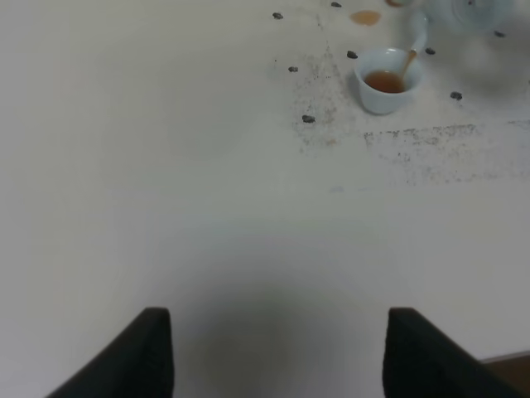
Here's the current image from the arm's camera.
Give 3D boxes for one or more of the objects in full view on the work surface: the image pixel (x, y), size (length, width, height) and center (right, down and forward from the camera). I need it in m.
small white cup: [393, 60]; [0.055, 0.048, 0.040]; [0.103, -0.098, 0.441] m

